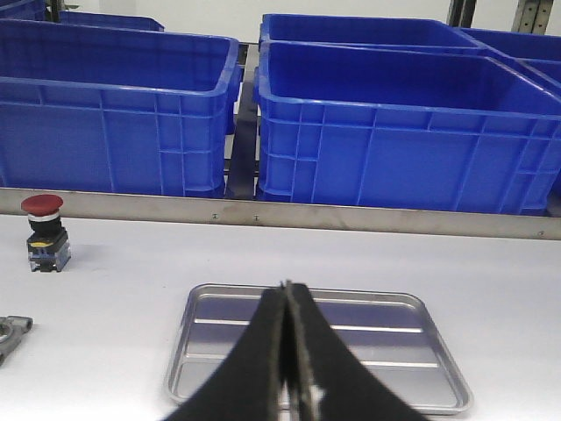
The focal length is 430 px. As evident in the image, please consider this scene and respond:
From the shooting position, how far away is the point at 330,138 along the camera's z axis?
0.548 m

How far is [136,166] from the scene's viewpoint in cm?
56.5

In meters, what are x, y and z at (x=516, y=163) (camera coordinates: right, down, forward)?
(0.310, -0.048, 0.566)

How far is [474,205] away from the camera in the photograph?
604 millimetres

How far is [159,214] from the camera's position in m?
0.589

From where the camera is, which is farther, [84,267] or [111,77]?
[111,77]

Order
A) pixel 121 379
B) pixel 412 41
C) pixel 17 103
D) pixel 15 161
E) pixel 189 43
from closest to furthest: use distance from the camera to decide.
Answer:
pixel 121 379
pixel 17 103
pixel 15 161
pixel 189 43
pixel 412 41

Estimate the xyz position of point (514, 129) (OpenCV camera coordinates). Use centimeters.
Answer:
(29.3, -8.8, 54.0)

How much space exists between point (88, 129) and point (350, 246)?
0.359 meters

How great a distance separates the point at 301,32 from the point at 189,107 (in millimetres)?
665

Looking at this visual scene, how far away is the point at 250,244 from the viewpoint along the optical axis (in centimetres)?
54.9

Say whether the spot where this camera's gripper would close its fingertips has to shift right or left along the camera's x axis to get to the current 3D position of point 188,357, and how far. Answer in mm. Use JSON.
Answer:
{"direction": "left", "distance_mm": 78}

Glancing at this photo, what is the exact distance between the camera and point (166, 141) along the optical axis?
547 mm

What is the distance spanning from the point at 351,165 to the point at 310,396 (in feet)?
1.691

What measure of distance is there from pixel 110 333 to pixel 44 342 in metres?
0.052

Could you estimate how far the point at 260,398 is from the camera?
0.066 m

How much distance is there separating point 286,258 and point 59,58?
1.895 feet

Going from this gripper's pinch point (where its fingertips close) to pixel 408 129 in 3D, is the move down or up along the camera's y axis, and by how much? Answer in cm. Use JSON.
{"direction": "up", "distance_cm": 12.0}

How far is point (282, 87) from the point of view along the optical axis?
823 millimetres

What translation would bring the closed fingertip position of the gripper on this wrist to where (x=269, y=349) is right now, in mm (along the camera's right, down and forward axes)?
(-5, -4, -35)

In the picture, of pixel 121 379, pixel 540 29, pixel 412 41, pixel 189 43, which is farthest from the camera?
pixel 540 29

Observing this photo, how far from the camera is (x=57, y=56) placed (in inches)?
30.71

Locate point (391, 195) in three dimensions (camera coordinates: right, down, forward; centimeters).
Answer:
(15.6, -0.7, 59.5)

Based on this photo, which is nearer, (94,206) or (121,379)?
(121,379)

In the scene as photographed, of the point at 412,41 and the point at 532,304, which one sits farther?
the point at 412,41

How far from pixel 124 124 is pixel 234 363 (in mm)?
506

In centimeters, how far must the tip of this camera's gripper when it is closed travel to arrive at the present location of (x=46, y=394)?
29.4
